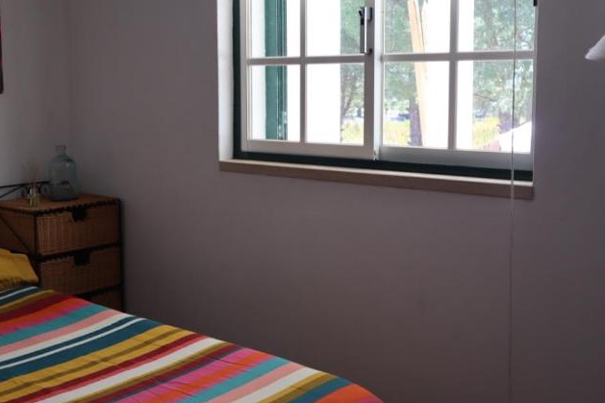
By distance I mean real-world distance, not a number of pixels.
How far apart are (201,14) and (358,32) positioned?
0.66 metres

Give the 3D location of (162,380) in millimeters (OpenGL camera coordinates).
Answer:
(-363, -463, -2171)

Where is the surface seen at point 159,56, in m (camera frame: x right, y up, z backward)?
(-0.58, 0.58, -3.35)

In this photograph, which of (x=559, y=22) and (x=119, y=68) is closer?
(x=559, y=22)

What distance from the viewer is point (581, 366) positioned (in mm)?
2424

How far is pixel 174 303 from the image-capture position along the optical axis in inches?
136

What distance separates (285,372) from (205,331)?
1.22 metres

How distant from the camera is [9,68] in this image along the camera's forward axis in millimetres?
3459

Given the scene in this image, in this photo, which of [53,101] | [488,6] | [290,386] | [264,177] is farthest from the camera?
[53,101]

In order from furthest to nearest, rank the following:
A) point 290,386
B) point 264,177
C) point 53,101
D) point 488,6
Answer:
point 53,101, point 264,177, point 488,6, point 290,386

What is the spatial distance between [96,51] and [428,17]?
157cm

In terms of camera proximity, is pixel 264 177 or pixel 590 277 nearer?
pixel 590 277

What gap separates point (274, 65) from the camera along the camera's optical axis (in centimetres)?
311

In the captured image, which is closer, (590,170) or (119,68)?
(590,170)

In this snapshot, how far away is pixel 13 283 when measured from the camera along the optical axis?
3.02 metres

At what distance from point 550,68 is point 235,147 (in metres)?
1.29

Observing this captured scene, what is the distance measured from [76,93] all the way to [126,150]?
0.41 meters

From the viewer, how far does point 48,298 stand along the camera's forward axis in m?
2.90

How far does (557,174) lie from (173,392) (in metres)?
1.20

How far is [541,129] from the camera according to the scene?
2407mm

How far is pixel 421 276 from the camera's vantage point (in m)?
2.70

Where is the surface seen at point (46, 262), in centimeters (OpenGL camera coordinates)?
(-101, -24, -326)

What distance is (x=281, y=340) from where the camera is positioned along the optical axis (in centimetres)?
311
